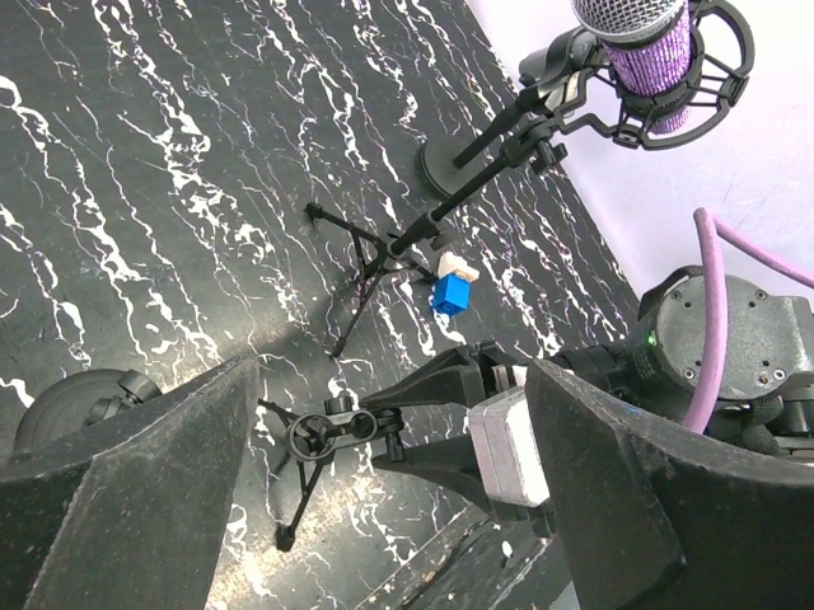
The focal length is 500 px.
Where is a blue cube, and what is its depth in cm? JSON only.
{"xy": [450, 299], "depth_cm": 60.4}
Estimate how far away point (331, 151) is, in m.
0.624
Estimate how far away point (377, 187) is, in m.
0.643
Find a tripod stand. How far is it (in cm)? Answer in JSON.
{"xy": [529, 140], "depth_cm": 34.6}
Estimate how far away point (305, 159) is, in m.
0.602
